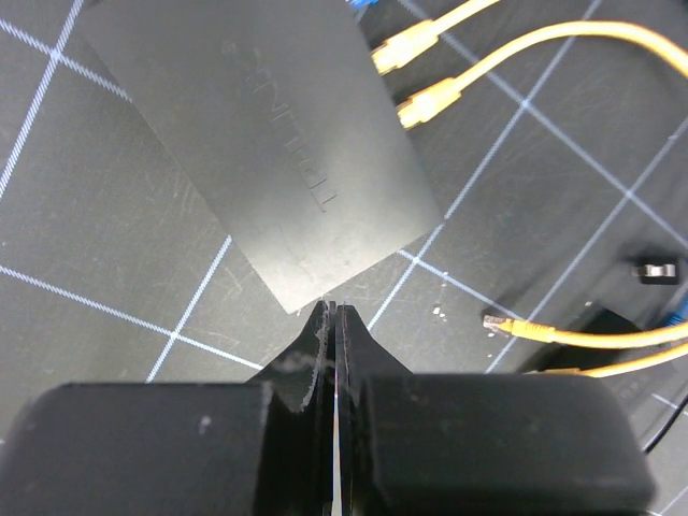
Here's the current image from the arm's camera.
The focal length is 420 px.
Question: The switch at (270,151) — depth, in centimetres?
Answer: About 19.4 cm.

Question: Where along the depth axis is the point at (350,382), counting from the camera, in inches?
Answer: About 3.0 in.

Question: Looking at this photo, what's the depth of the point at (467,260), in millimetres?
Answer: About 269 mm.

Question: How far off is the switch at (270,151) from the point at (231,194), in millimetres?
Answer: About 27 mm.

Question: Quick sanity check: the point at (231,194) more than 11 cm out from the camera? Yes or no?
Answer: Yes.

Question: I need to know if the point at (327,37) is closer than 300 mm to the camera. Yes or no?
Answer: Yes.

